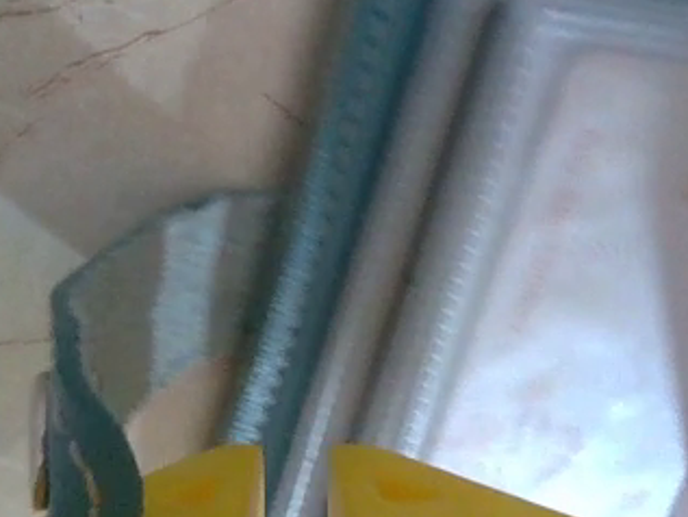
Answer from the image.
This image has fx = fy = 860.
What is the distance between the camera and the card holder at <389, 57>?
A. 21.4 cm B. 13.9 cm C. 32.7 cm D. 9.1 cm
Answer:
D
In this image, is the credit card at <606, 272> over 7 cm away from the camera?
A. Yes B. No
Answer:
A
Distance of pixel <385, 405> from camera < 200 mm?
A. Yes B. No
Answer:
A
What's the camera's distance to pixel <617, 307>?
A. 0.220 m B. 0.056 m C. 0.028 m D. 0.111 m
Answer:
D
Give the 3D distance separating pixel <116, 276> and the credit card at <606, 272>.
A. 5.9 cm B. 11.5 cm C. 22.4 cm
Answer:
A
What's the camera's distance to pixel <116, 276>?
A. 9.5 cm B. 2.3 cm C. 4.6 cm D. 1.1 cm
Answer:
A
